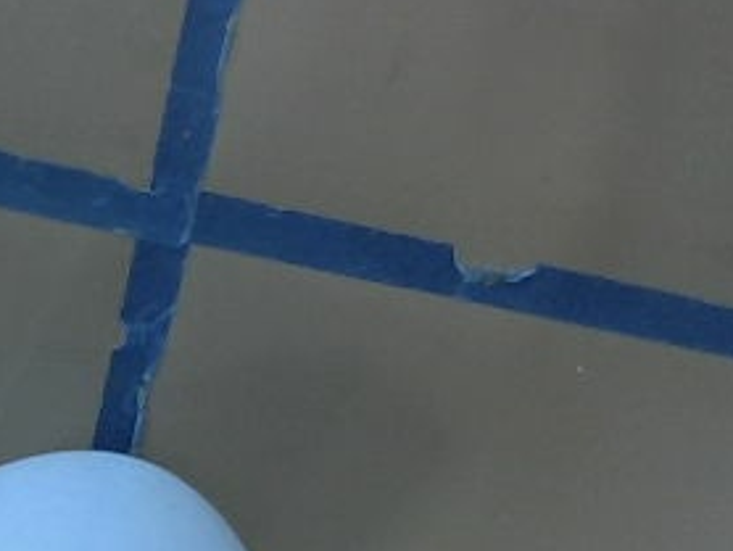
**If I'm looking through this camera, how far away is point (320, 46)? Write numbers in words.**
two hundred thirty-three millimetres

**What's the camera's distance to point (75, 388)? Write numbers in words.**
two hundred thirty millimetres

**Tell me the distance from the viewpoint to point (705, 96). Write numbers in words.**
two hundred fifty-one millimetres

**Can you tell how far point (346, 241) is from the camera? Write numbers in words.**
two hundred thirty-nine millimetres

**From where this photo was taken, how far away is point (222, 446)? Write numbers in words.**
two hundred thirty-eight millimetres

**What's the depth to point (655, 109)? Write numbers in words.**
two hundred forty-nine millimetres

